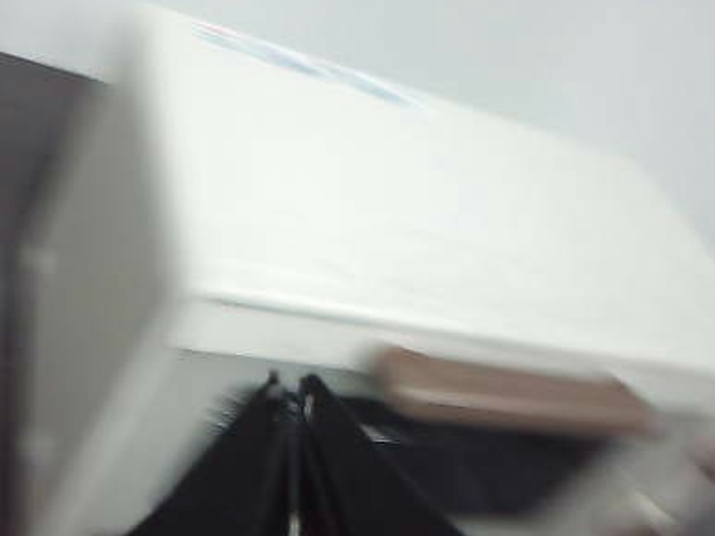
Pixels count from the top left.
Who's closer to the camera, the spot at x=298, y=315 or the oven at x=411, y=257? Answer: the spot at x=298, y=315
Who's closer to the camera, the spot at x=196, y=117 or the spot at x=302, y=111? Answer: the spot at x=196, y=117
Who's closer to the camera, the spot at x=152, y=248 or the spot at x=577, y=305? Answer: the spot at x=152, y=248
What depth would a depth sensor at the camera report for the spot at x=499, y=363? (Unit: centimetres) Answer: 34.0 centimeters
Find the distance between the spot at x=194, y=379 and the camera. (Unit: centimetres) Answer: 30.0 centimeters
